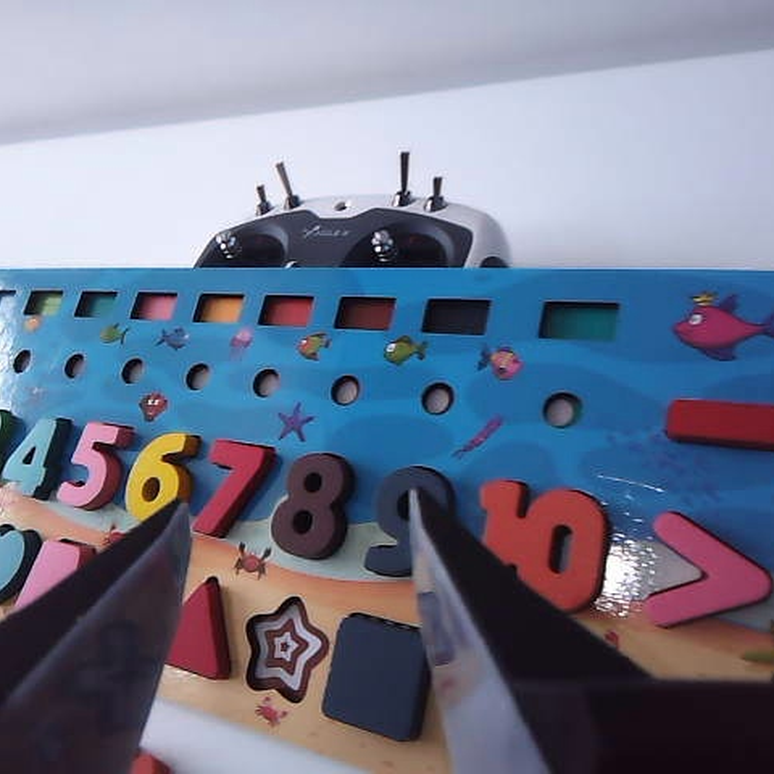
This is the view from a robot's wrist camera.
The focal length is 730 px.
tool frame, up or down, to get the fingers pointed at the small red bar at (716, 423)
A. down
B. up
A

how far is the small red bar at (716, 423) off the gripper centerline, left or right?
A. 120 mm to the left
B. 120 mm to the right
B

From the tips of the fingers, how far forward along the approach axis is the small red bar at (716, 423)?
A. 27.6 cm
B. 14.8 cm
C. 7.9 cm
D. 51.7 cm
C

